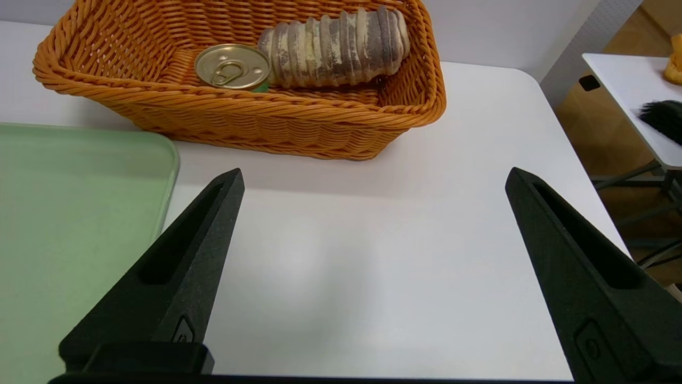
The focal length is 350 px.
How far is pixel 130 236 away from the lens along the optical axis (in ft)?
0.87

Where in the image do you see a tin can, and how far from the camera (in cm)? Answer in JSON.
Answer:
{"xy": [232, 66], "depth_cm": 32.0}

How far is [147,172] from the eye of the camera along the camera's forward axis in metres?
0.30

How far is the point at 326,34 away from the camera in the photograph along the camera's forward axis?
0.33 m

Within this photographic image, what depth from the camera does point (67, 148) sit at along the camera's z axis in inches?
11.93

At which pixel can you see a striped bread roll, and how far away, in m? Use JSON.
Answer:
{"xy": [336, 48], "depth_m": 0.325}

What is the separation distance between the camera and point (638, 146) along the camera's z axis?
157.2cm

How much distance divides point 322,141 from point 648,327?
26.0 centimetres

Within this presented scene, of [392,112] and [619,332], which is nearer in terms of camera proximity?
[619,332]

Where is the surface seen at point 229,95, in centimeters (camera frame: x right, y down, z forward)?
(-7.9, -7.0, 23.9)

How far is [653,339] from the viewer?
0.07m

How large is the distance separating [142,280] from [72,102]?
1.175ft

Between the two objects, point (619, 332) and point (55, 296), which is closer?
point (619, 332)

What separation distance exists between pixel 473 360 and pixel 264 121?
237mm

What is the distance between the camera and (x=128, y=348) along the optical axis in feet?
0.20

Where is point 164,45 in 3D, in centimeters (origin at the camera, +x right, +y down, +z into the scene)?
(-19.1, -16.0, 36.6)

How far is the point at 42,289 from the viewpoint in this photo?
23.3 centimetres

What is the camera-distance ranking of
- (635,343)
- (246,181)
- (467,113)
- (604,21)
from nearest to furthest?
(635,343) → (246,181) → (467,113) → (604,21)

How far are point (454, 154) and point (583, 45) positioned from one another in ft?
3.97
